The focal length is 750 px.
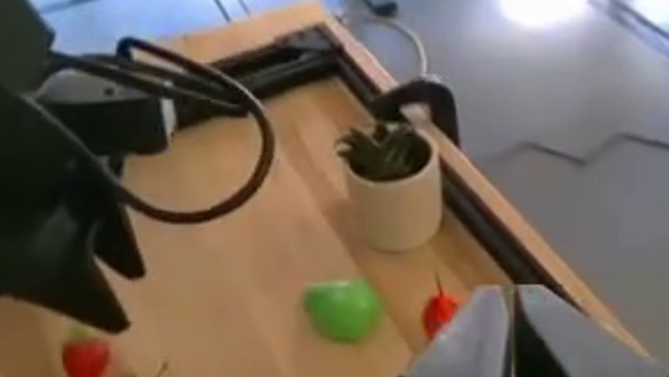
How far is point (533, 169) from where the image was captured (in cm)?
192.7

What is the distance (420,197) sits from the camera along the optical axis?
58.1cm

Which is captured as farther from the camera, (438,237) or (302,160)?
(302,160)

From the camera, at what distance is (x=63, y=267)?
38.3 centimetres

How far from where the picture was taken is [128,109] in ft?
1.296

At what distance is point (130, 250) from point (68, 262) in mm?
87

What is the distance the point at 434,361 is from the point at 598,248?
5.680 feet

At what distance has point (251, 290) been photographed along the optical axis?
0.608m

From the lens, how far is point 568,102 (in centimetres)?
211.1

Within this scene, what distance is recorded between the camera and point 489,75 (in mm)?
2281

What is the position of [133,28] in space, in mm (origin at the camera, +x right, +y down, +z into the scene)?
(-701, -569, 2793)

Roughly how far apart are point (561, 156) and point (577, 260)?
369mm

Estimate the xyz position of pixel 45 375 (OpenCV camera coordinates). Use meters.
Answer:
(-0.207, 0.136, 0.580)

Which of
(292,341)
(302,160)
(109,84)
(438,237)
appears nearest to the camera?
(109,84)

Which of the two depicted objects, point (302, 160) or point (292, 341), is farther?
point (302, 160)

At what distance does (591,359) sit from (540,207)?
1.814 meters

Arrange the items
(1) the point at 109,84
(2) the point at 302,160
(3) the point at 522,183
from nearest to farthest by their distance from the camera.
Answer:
(1) the point at 109,84, (2) the point at 302,160, (3) the point at 522,183

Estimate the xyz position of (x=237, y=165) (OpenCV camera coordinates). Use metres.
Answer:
(-0.088, -0.022, 0.730)

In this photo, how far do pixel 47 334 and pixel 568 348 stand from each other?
589mm

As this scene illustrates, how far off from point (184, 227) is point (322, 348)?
191mm

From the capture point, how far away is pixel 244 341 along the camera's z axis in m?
0.572

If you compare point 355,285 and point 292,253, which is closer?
point 355,285

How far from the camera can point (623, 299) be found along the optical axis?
157.5cm
